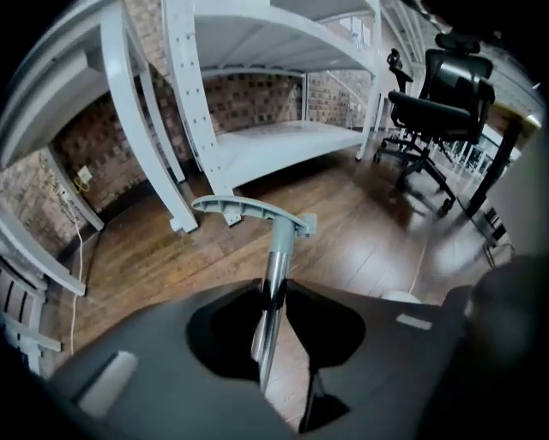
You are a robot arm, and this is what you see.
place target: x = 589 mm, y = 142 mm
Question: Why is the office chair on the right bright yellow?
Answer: The office chair isn't yellow; it's black.

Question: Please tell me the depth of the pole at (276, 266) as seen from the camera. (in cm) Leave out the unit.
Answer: 10.3

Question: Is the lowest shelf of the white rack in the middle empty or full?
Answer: It looks empty.

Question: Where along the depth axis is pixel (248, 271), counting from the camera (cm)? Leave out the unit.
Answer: 32.4

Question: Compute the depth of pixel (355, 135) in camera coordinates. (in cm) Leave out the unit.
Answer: 60.3

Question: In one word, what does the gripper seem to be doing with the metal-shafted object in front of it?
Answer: Holding

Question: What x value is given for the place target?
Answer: 589 mm

